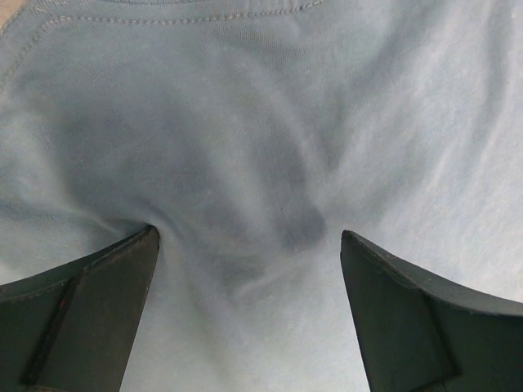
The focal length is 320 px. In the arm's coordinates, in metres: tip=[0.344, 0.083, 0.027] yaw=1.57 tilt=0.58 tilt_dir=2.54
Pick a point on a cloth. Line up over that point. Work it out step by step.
Cloth: at (255, 128)
Where the gripper would land: (237, 219)
Gap right in the image: about 0.009 m
Gap up in the image: about 0.047 m
Image right, in the arm's axes = (cos(yaw), sin(yaw)) = (cos(1.57), sin(1.57)) = (0.001, 1.000)
Image up, in the arm's axes = (-sin(yaw), cos(yaw)) = (-1.000, 0.001)
Move = gap right * image right + gap up * image up = 0.009 * (0.001, 1.000) + 0.047 * (-1.000, 0.001) = (-0.047, 0.009) m
Goal = tip + move = (0.344, 0.083) + (-0.047, 0.009) = (0.297, 0.092) m
Distance to move = sqrt((-0.047)^2 + 0.009^2) = 0.048 m
Lined up before moving (within 0.02 m)? 0.048 >= 0.02, so no
